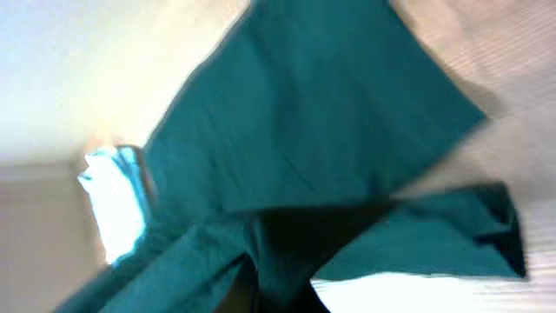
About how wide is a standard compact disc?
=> A standard compact disc is about 12 centimetres across.
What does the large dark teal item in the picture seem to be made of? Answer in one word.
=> Fabric
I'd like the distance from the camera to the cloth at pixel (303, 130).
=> 0.338 m
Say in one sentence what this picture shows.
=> A blurry close view shows dark teal cloth spread over a pale surface, with a dark shape at the bottom edge.
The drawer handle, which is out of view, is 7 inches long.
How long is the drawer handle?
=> The drawer handle is 7 inches long.
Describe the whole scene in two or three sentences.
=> Dark teal fabric lies across a light, pinkish-beige surface, with a folded or bunched part towards the lower right. A white and blue item sits at the left, and a dark shape reaches up from the bottom edge. The whole image is quite blurry.
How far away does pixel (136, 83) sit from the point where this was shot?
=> 0.593 m
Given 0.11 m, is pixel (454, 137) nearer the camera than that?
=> no
